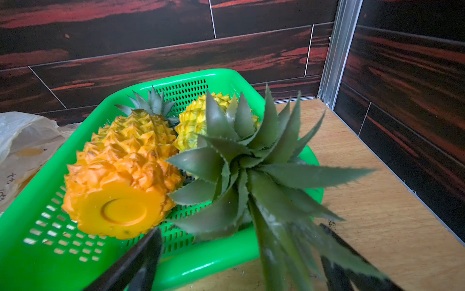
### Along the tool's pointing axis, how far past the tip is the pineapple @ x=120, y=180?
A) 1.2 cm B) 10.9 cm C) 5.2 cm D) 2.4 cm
C

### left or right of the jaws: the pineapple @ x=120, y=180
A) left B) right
A

